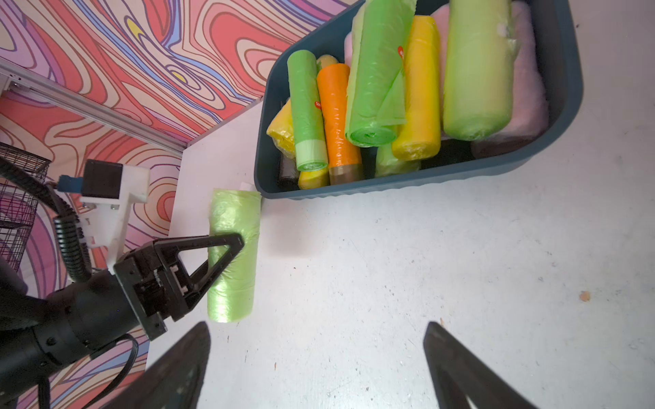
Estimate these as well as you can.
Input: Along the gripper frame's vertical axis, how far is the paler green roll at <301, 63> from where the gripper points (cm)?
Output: In the gripper frame, the vertical correction needed to align with the paler green roll at <301, 63> is 10.9 cm up.
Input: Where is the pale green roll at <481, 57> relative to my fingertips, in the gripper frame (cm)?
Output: The fingertips will meet the pale green roll at <481, 57> after a gripper-frame move of 13.5 cm to the right, 10.5 cm up and 16.0 cm forward.
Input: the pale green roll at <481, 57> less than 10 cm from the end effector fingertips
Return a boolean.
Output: false
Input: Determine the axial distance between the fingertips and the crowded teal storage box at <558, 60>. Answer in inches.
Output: It's 5.7 in.
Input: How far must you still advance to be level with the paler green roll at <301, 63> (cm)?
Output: It's 29.6 cm.
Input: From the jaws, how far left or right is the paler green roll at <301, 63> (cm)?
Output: It comes to 2.3 cm to the left.
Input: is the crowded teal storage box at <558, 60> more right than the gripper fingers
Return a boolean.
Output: true
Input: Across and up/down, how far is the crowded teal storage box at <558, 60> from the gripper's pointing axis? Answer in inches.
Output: It's 7.4 in to the right and 4.0 in up in the gripper's frame.
